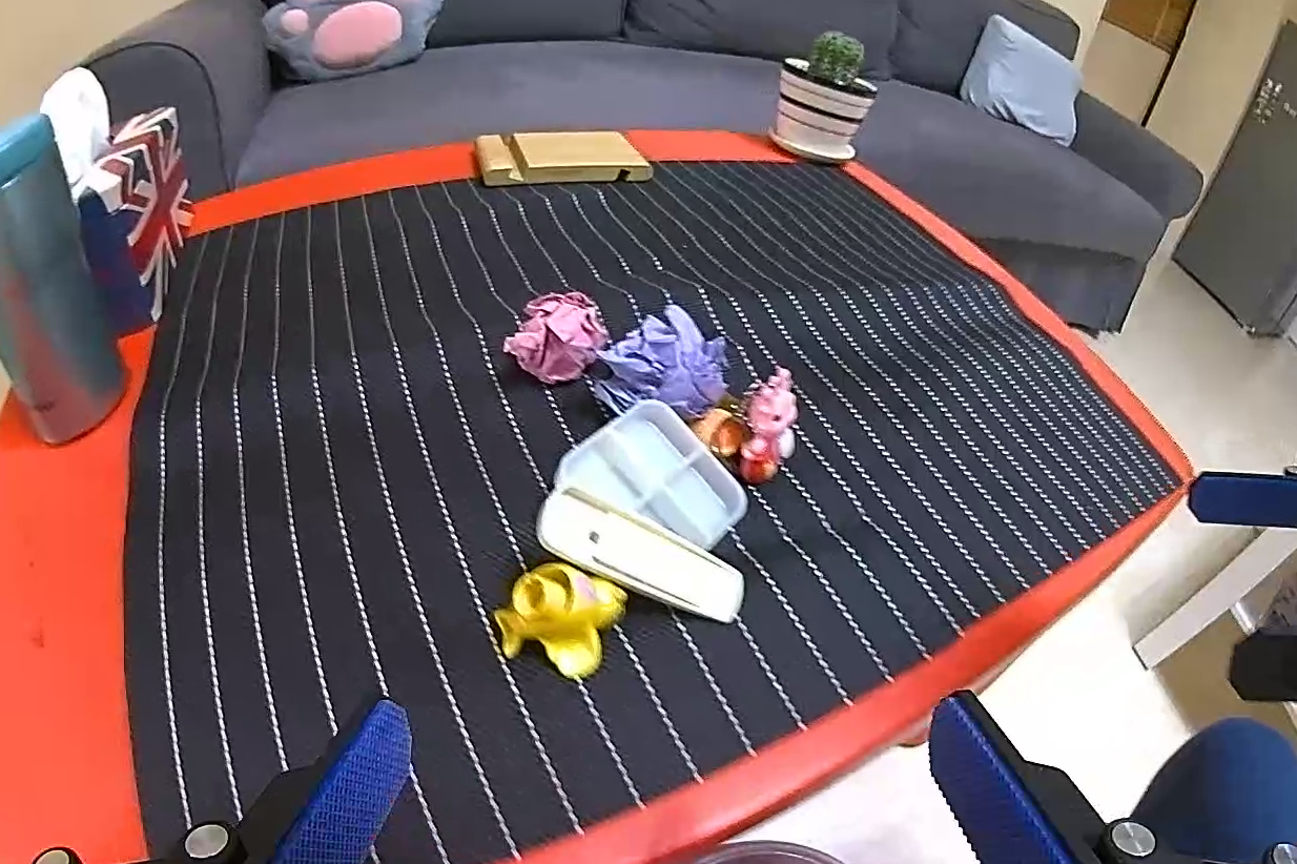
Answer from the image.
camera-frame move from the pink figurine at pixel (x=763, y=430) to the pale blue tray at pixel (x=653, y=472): 0.04 m to the left, 0.02 m down and 0.02 m back
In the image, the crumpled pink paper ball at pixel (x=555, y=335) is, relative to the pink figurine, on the left.
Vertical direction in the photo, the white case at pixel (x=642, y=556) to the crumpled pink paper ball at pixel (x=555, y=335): up.
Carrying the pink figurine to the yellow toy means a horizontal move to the left in the frame.
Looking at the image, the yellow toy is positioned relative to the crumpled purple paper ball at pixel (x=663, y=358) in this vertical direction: down.
